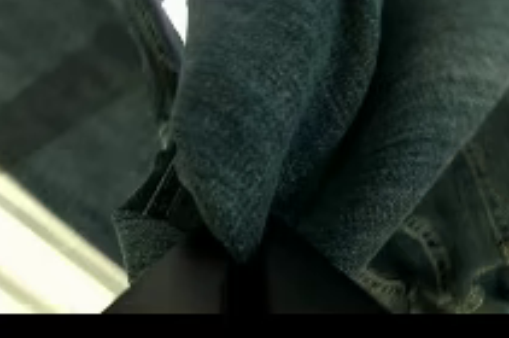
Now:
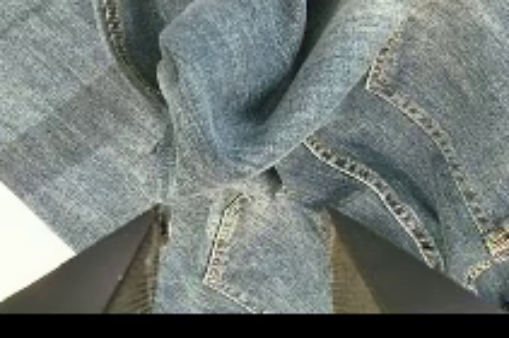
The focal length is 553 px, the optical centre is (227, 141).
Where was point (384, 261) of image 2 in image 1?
on the gripper
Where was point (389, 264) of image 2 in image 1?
on the gripper
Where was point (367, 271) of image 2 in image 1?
on the gripper
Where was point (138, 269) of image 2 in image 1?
on the gripper
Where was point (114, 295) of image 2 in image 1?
on the gripper
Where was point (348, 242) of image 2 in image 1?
on the gripper
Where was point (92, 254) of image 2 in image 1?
on the gripper
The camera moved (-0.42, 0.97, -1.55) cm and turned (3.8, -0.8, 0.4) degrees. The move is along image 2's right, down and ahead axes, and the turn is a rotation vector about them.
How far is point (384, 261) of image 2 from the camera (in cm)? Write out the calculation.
Match in image 1: it moves with the camera, so can't triangulate
Estimated depth ≈ 12.3 cm
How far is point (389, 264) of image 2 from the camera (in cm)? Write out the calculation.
Match in image 1: it moves with the camera, so can't triangulate
Estimated depth ≈ 12.1 cm
